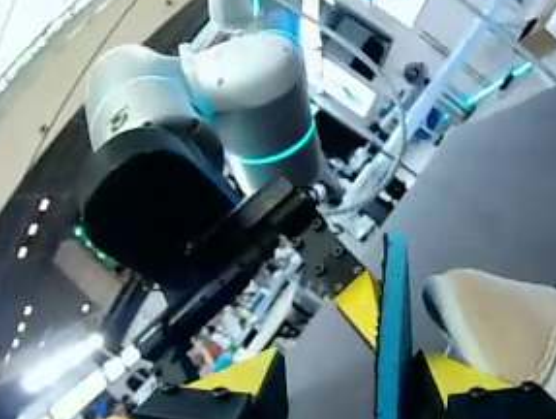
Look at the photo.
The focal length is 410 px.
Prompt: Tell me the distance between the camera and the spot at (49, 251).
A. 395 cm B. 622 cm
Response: B.

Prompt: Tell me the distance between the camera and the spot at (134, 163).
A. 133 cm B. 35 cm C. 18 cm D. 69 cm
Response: C.

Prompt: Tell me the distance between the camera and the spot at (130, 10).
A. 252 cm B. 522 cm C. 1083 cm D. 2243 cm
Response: B.

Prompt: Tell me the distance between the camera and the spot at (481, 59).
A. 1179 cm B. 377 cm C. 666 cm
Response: B.

